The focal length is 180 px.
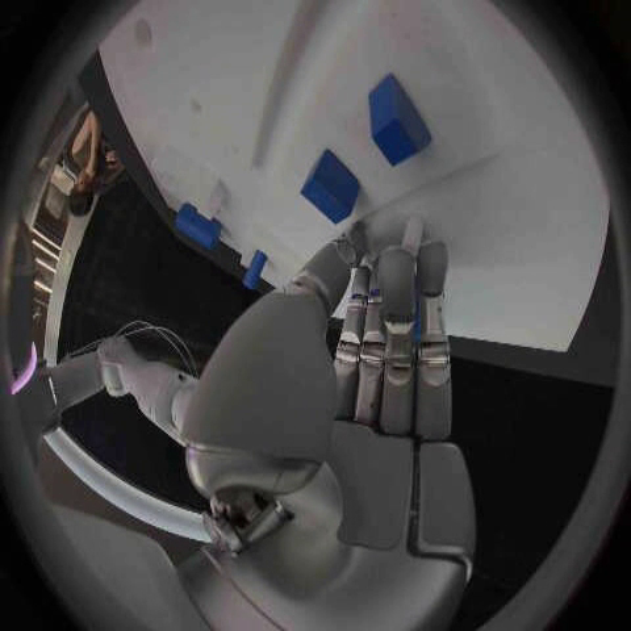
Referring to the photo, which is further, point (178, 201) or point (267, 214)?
point (178, 201)

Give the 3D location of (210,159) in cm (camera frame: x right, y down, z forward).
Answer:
(-7.6, -8.9, 9.6)

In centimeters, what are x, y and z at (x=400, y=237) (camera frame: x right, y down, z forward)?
(4.8, -3.7, 9.4)

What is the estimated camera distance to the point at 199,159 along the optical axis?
9.7 cm

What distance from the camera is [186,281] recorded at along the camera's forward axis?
36.00 inches

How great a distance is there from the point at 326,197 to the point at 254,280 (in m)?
0.15

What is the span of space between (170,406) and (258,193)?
314 millimetres

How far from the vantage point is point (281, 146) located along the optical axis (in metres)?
0.07

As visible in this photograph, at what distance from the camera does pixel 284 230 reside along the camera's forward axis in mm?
151

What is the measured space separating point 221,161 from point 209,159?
0.039 ft

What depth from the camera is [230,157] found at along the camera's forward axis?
9.0cm

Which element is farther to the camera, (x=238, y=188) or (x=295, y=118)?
(x=238, y=188)

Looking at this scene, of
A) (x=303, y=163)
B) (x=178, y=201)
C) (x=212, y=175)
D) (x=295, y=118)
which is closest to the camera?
(x=295, y=118)

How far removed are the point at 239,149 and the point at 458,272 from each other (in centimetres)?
14.2

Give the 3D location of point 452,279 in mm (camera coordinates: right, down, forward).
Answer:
(89, -19, 97)

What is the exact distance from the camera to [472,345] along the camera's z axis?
0.624ft

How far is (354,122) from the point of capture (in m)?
0.05

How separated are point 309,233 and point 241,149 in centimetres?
7.2

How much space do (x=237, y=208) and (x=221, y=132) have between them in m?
0.09

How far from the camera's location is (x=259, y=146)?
0.244 feet

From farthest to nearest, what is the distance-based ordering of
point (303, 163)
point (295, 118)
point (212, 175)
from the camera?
point (212, 175), point (303, 163), point (295, 118)

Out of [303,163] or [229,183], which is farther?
[229,183]

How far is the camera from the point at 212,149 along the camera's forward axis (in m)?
0.09
